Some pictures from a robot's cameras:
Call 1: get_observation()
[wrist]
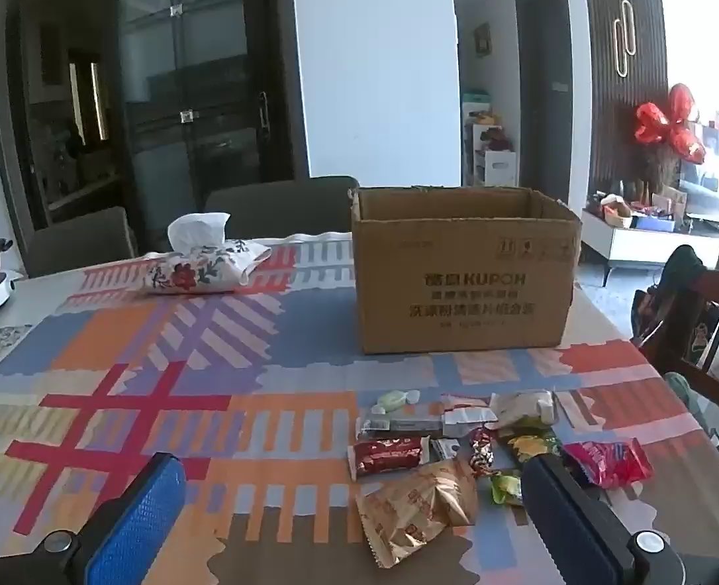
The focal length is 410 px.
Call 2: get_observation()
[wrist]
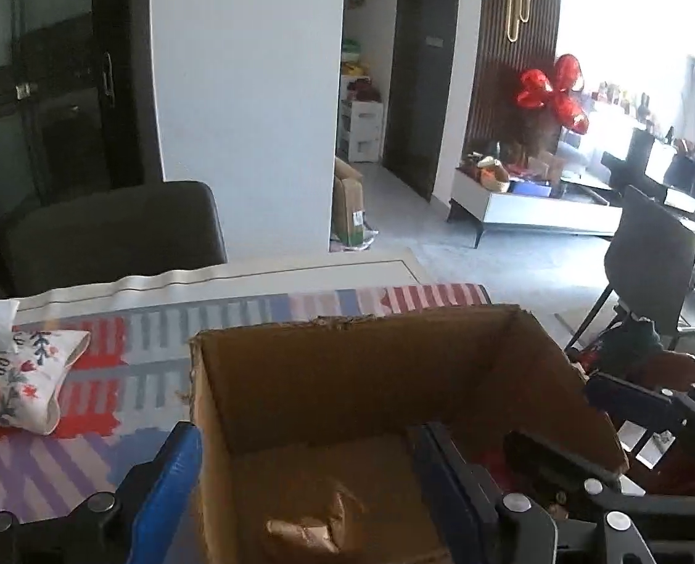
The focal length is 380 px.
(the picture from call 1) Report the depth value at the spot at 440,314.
It's roughly 41.1 centimeters from the lens.
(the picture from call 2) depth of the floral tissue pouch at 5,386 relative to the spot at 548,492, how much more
The floral tissue pouch at 5,386 is 13.8 centimeters farther back.
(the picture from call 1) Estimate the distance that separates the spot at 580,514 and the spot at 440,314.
34.5 centimeters or so.
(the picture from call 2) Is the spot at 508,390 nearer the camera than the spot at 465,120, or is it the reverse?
I'd say the spot at 508,390.
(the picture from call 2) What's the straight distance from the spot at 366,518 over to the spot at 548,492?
About 19.3 centimeters apart.
